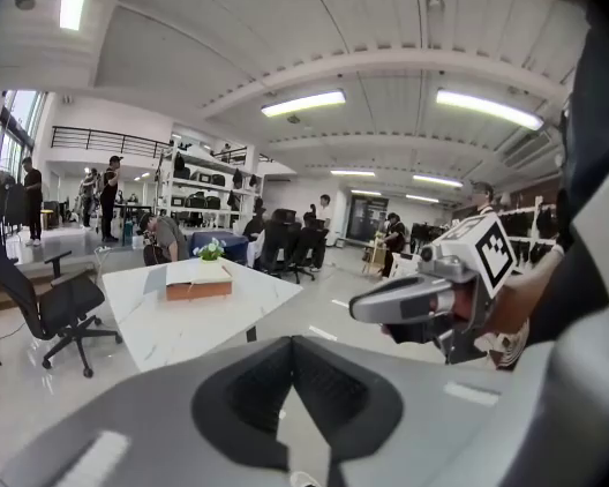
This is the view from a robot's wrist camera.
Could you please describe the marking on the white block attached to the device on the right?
It has a black-and-white square marker pattern, like a fiducial tag.

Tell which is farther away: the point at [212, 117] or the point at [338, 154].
point at [338, 154]

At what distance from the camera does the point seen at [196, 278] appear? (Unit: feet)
1.7

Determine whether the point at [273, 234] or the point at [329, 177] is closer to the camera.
point at [273, 234]

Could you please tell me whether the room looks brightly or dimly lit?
Brightly lit.

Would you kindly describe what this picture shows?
A wide-angle view from a gripper shows a busy indoor workspace with a white table holding a plant and a brown box-like object, office chairs, storage shelves, several people, and another gripper-like device on the right.

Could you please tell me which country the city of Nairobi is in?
Nairobi is in Kenya.

